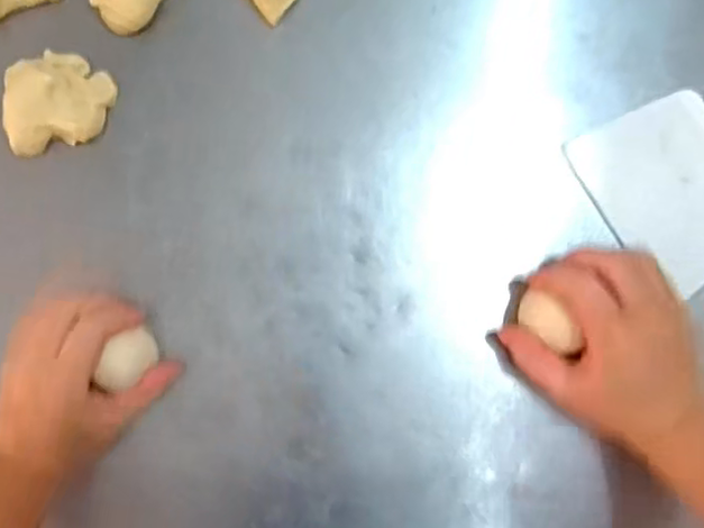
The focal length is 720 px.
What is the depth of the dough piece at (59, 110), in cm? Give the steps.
Opposite edges: (1, 104), (114, 104)
Physical span: about 7.8 cm
Span in the image = 114 - 1 = 113 px
Distance = focal length * physical span / span in the image = 720 * 7.8 / 113 = 49.7 cm
